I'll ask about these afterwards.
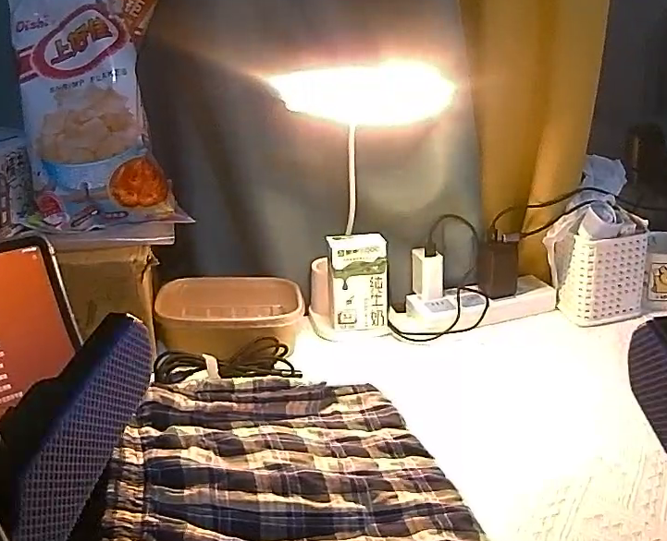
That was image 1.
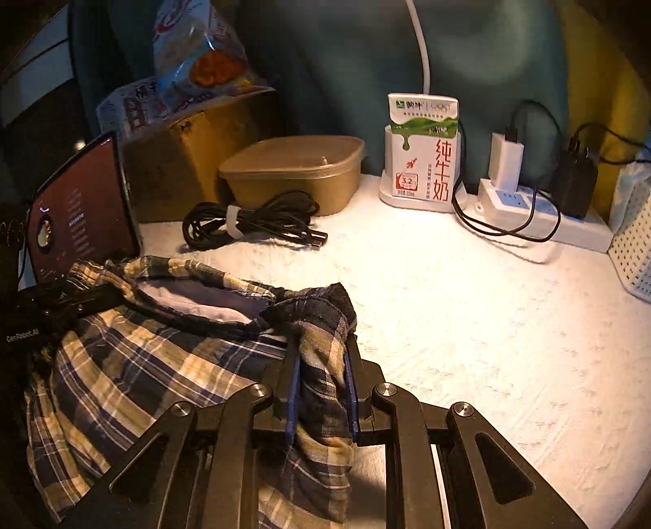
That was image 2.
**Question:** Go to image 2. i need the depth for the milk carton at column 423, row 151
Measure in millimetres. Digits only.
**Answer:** 196

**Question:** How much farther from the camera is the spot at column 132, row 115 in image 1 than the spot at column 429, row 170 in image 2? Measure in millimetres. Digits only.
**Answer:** 372

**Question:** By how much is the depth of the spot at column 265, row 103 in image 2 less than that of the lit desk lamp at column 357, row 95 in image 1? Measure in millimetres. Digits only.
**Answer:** 237

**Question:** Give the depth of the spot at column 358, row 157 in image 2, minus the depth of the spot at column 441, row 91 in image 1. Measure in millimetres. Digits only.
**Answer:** -318

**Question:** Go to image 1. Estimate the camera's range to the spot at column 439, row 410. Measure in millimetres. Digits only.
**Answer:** 522

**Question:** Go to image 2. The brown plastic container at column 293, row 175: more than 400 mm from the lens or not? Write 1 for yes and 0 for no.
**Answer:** 0

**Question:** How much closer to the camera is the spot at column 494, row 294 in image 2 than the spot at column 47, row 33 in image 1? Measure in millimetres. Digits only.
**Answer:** 405

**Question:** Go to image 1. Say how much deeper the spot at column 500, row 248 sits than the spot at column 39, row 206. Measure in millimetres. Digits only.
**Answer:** 92

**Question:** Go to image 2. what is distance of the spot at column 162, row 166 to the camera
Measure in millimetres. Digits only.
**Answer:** 236

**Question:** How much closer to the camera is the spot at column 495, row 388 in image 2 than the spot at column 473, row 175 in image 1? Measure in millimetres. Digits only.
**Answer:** 527

